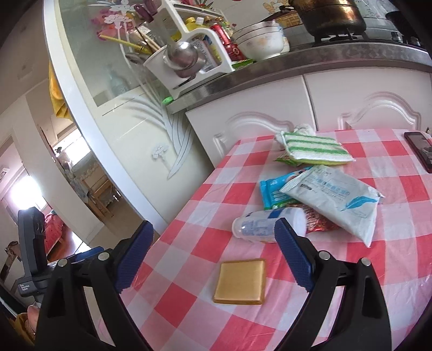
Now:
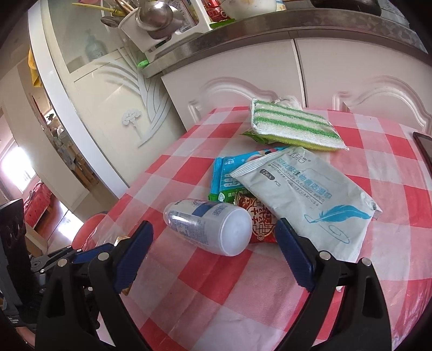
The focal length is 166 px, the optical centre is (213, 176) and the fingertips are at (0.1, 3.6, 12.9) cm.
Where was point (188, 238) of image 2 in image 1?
[265, 236]
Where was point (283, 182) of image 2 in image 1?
[318, 190]
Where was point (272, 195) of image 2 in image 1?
[314, 199]
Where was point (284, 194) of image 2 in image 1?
[321, 197]
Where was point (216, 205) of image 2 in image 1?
[284, 209]
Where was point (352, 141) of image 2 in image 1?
[357, 153]
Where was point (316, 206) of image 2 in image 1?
[342, 201]
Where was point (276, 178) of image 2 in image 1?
[312, 188]
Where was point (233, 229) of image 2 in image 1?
[298, 222]
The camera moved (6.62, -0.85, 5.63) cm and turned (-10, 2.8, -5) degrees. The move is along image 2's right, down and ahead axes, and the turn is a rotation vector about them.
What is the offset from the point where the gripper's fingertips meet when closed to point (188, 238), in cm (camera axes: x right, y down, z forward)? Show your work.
Match in image 1: (265, 236)
Lens distortion: too large to triangulate
Estimated depth ≈ 13.0 cm
Right of the camera ≈ -2.1 cm
Down from the camera ≈ 5.2 cm
From the fingertips = (right, down, depth) - fingertips = (-2.1, 5.2, 13.0) - (0.1, 3.6, 12.9) = (-2.2, 1.6, 0.1) cm
Between the fingers? maybe
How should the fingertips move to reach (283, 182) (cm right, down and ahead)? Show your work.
Match in image 1: (318, 190)
Lens distortion: too large to triangulate
Estimated depth ≈ 14.1 cm
Right of the camera ≈ 6.3 cm
Down from the camera ≈ 0.6 cm
From the fingertips = (right, down, depth) - fingertips = (6.3, 0.6, 14.1) - (0.1, 3.6, 12.9) = (6.2, -3.0, 1.2) cm
Between the fingers? no
